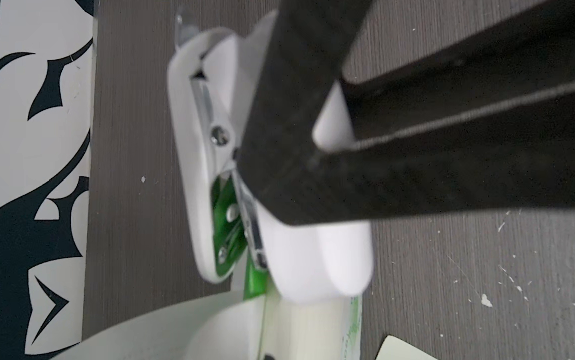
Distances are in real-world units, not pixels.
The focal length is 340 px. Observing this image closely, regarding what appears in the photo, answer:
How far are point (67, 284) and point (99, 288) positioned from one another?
5.1cm

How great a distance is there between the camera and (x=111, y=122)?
1.608 feet

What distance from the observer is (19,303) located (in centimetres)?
39.8

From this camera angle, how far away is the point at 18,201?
1.333ft

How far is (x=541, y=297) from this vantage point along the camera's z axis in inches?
12.72

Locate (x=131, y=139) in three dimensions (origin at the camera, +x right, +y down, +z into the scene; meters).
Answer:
(-0.232, -0.056, 0.474)

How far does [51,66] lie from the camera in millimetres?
466

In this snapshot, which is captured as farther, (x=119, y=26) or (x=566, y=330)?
(x=119, y=26)

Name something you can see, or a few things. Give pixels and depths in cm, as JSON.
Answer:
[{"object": "stapler", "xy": [210, 159], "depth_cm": 6.9}]

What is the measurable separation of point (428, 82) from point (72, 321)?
570 millimetres

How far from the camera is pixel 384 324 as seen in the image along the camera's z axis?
1.156 ft

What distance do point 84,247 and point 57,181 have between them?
0.105 m

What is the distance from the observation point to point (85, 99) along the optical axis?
0.516 meters

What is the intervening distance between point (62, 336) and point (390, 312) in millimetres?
449

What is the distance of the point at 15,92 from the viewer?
0.415 m

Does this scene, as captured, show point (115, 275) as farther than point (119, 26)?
No

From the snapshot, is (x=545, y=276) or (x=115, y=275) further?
(x=115, y=275)

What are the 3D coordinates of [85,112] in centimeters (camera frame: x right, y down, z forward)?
(-33.1, -10.4, 51.3)
